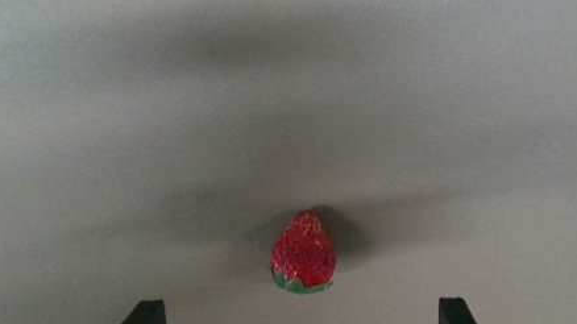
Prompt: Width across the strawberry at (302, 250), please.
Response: I'd say 3.0 cm.

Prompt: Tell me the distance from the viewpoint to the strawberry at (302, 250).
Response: The camera is 23.7 cm from the strawberry at (302, 250).

